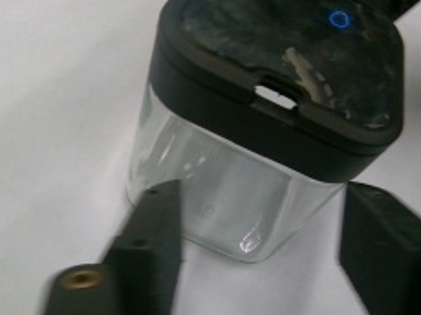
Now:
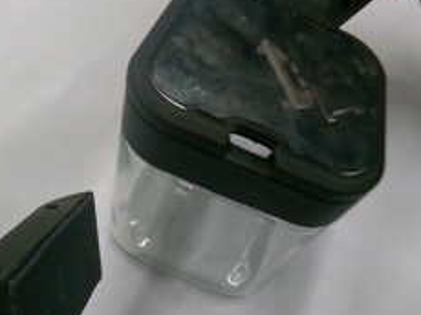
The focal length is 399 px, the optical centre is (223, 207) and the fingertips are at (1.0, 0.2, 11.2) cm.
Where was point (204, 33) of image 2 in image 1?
out of view
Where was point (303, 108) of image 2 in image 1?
[326, 65]
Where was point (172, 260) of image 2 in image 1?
[188, 225]
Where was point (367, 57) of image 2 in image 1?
[387, 25]
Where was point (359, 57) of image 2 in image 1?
[380, 25]
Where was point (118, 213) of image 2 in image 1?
[136, 172]
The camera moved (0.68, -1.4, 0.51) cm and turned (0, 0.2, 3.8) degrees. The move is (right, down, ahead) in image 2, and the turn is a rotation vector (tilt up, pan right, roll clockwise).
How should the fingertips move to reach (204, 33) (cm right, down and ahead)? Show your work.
Same point in image 1: out of view, so can't triangulate
Estimated depth ≈ 11.8 cm
Right of the camera = (x - centre x) · depth / focal length = (204 - 223) · 11.8 / 399 = -0.6 cm
Down from the camera = (y - centre y) · depth / focal length = (33 - 207) · 11.8 / 399 = -5.1 cm
Offset = (right, down, depth) - fingertips = (-0.6, -5.1, 11.8) - (1.0, 0.2, 11.2) = (-1.6, -5.3, 0.6) cm
If I closed now, would that point be between the fingertips? no
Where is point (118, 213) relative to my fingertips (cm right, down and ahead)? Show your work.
Same point in image 1: (136, 172)
Lens distortion: small
With the camera's turn undone = (136, 172) rotated by (0, -0.2, -3.8) degrees = (132, 178)
Shift in y = 178 - 213 = -35 px
Pixels from centre = 178 - 207 = -29 px
Depth = (focal length · move down - pixels from centre · move ahead) / shift = (399 · (-1.4) - (-29) · 0.51) / (-35) = (-558.6 - (-14.79)) / (-35) = -543.81 / (-35) = 15.5 cm
Right of the camera = (x - centre x) · depth / focal length = (118 - 223) · 15.5 / 399 = -4.1 cm
Down from the camera = (y - centre y) · depth / focal length = (213 - 207) · 15.5 / 399 = 0.2 cm
Offset = (right, down, depth) - fingertips = (-4.1, 0.2, 15.5) - (1.0, 0.2, 11.2) = (-5.1, 0.0, 4.3) cm
If I closed now, would that point be between the fingertips? no
